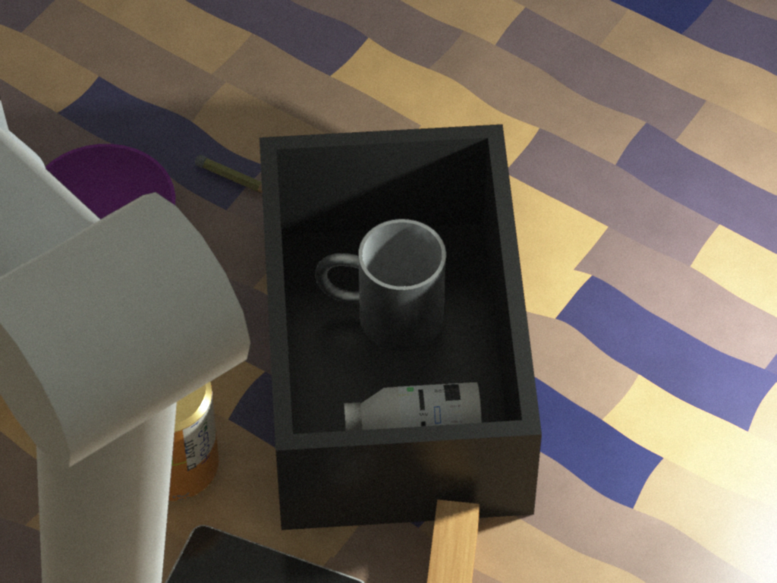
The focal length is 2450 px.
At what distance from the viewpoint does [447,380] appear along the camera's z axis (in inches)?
79.11

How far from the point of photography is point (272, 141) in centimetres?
200.4

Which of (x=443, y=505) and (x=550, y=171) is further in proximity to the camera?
(x=550, y=171)

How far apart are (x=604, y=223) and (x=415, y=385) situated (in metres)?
0.23

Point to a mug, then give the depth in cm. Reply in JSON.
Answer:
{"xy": [398, 266], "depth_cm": 204.2}

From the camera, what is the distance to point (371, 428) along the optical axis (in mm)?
1940

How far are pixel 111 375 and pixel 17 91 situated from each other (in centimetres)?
104.3

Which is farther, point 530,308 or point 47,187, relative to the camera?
point 530,308

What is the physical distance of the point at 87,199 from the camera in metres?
2.12

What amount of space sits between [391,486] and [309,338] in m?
0.19

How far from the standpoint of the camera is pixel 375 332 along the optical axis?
79.43 inches

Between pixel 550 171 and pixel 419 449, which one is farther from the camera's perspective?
pixel 550 171

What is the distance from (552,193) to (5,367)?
971 mm

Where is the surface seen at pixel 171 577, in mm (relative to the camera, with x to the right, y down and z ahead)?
(-168, 221, 1898)

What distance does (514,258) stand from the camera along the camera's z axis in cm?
193.6

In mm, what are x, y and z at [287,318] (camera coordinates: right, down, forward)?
(-84, 22, 2045)

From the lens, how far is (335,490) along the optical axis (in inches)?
74.34

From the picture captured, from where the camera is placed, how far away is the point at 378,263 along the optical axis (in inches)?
79.84

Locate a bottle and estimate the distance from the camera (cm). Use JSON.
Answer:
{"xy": [416, 407], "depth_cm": 193.5}
